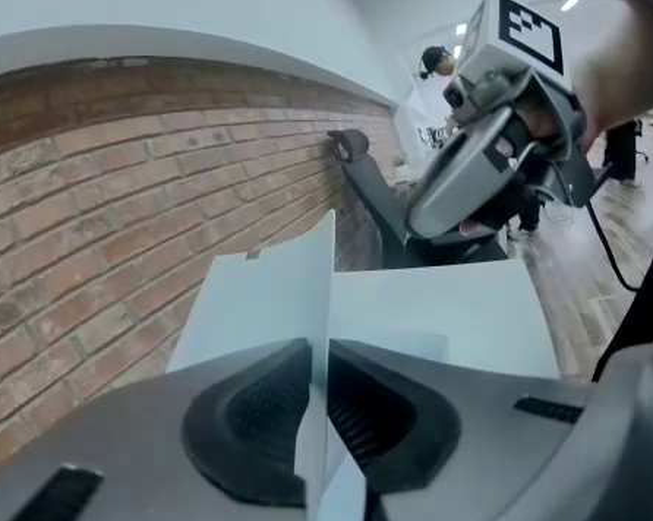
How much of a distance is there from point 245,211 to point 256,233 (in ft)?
0.23

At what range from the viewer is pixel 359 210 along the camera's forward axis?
117.8cm

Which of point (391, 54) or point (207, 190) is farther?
point (391, 54)

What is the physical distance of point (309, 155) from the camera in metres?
0.84

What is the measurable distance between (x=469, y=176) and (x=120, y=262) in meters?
0.52

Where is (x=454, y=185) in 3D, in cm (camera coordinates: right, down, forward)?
(7.7, -4.3, 11.7)

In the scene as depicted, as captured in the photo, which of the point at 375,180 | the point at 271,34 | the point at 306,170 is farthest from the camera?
the point at 375,180

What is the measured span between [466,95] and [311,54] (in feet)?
2.89

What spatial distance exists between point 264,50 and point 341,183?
673mm

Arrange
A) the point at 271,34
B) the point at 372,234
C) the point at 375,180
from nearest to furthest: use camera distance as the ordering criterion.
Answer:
the point at 271,34 < the point at 375,180 < the point at 372,234

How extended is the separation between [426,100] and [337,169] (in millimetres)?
2429

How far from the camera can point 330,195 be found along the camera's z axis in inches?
37.22

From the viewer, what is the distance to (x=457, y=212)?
0.409ft

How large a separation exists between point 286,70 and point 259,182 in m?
0.49

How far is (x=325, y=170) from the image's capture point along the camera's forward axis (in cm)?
93.1

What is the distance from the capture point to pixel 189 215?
44.2 centimetres

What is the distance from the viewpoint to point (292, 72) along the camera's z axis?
68.5 centimetres

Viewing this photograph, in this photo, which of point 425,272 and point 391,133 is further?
point 391,133

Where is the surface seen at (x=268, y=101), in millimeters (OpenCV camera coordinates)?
(-205, -570, 655)

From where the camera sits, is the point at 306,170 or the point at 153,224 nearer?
the point at 153,224

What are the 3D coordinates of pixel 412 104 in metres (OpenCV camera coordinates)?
(1.040, -1.800, 2.128)

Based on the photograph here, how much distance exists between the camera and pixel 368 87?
1175 millimetres

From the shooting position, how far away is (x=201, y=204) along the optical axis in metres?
0.47
